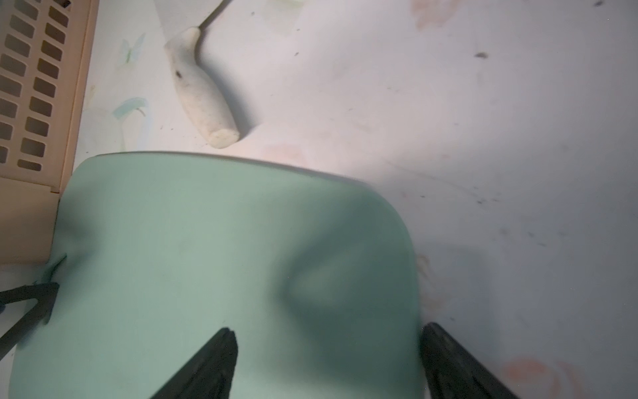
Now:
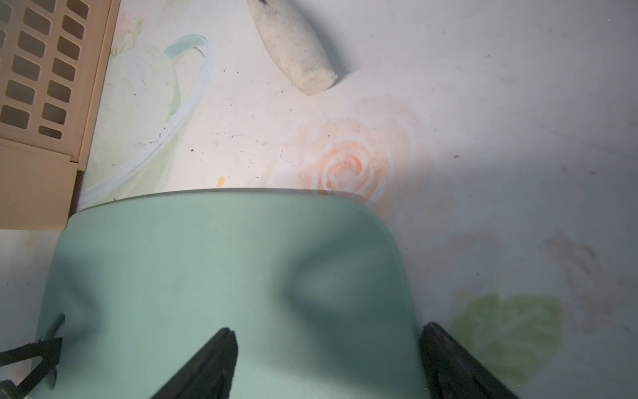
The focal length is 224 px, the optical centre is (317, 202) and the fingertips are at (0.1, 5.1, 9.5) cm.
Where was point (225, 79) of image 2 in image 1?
[162, 136]
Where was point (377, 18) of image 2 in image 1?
[273, 82]
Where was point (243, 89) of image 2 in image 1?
[176, 143]
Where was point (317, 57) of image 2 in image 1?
[219, 120]
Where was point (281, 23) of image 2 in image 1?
[191, 93]
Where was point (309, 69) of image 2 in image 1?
[213, 130]
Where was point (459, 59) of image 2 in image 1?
[332, 113]
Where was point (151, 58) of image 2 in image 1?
[101, 119]
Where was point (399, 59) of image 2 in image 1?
[290, 113]
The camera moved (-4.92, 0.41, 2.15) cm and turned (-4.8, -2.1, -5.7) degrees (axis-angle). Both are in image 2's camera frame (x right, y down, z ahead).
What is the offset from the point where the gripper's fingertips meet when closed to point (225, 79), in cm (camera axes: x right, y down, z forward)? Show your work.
In image 1: (162, 136)
Lens distortion: small
Without the rotation = (162, 136) rotated by (4.8, 2.1, 5.7) degrees = (177, 102)
Parallax in x = 177 - 225 = -48 px
Pixels from centre = 177 - 317 = -140 px
Depth = (focal length · move right - pixels from centre · move ahead) / parallax = (224 · (-4.92) - (-140) · 2.15) / (-48) = (-1102.08 - (-301)) / (-48) = -801.08 / (-48) = 16.7 cm
Right of the camera ≈ -6.9 cm
Down from the camera ≈ -8.6 cm
Offset = (right, down, depth) - fingertips = (-6.9, -8.6, 16.7) - (0.1, 5.1, 9.5) = (-7.0, -13.7, 7.2) cm
Between the fingers? no
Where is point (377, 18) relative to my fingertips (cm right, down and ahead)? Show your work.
In image 1: (273, 82)
Lens distortion: small
Without the rotation = (273, 82) rotated by (4.8, 2.1, 5.7) degrees = (293, 54)
Parallax in x = 293 - 377 = -84 px
Pixels from centre = 293 - 317 = -24 px
Depth = (focal length · move right - pixels from centre · move ahead) / parallax = (224 · (-4.92) - (-24) · 2.15) / (-84) = (-1102.08 - (-51.6)) / (-84) = -1050.48 / (-84) = 12.5 cm
Right of the camera ≈ 3.3 cm
Down from the camera ≈ -9.6 cm
Offset = (right, down, depth) - fingertips = (3.3, -9.6, 12.5) - (0.1, 5.1, 9.5) = (3.2, -14.7, 3.0) cm
Between the fingers? no
